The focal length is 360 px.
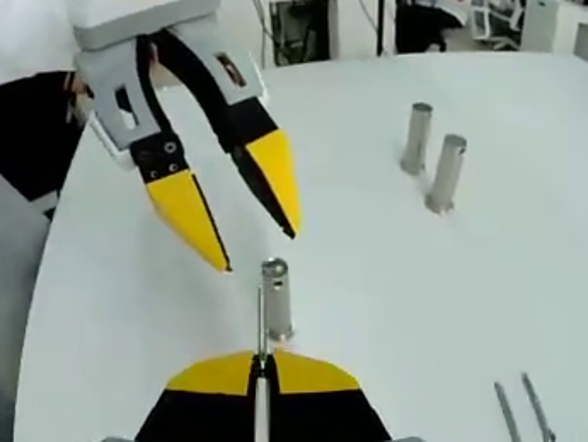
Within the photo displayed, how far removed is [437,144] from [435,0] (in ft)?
7.295

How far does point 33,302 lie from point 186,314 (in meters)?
0.129

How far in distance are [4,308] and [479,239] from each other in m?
0.382

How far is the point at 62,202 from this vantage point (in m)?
0.310

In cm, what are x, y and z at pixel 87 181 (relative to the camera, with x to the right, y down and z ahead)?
(-21.5, -3.9, 33.5)

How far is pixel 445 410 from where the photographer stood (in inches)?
6.77

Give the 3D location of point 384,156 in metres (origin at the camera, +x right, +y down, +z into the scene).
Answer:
(0.091, -0.063, 0.350)

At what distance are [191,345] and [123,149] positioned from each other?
126mm

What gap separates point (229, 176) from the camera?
33.3cm

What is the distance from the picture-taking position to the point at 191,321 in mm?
220

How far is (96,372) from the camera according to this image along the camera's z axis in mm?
187

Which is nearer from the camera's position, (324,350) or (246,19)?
(324,350)

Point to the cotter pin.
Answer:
(258, 330)

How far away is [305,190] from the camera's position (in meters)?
0.315

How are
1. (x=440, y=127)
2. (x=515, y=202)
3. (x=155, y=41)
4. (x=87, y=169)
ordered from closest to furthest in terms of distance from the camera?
(x=155, y=41)
(x=515, y=202)
(x=87, y=169)
(x=440, y=127)

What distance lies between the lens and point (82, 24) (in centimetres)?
12.8

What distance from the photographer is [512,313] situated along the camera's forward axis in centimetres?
21.3

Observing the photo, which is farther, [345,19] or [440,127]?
[345,19]
